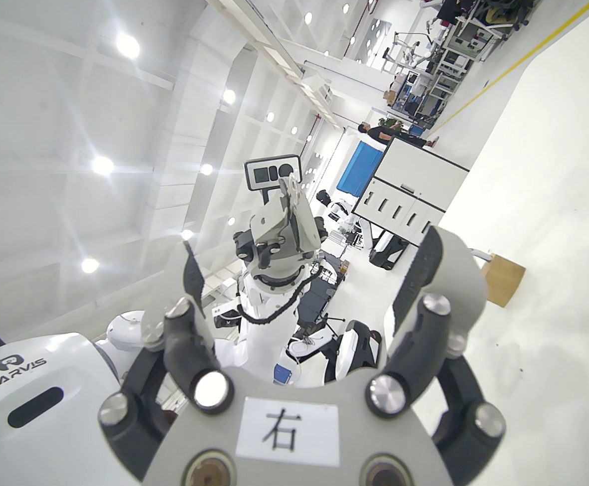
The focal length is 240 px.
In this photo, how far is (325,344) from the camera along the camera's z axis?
184.8 cm

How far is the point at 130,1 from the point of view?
88.97 inches

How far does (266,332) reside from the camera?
41.4 centimetres

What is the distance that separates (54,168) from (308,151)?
6.177 m

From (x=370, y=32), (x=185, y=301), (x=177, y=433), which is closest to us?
(x=177, y=433)

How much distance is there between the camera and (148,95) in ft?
9.951

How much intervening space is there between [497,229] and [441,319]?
0.371m

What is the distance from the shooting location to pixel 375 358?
1.720 meters

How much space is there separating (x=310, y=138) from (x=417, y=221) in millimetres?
6136

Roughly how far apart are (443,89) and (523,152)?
252.95 inches

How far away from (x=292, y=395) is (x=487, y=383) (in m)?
0.306

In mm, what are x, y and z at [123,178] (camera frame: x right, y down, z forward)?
(-2515, -952, 3365)

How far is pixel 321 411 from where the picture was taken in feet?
0.213

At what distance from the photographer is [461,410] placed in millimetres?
76

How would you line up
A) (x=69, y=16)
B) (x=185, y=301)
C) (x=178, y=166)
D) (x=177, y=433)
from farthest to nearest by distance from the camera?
(x=178, y=166)
(x=69, y=16)
(x=185, y=301)
(x=177, y=433)

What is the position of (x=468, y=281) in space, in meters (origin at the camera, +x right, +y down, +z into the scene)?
(0.065, 0.014, 0.088)

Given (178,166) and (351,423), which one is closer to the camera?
(351,423)

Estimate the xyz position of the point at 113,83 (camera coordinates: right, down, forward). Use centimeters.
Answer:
(-218.4, -192.8, 260.6)

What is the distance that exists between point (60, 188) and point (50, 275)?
4.483ft

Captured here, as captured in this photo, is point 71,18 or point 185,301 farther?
point 71,18

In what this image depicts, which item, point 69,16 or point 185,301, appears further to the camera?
point 69,16

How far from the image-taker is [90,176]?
2952 mm

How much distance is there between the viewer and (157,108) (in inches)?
127.63
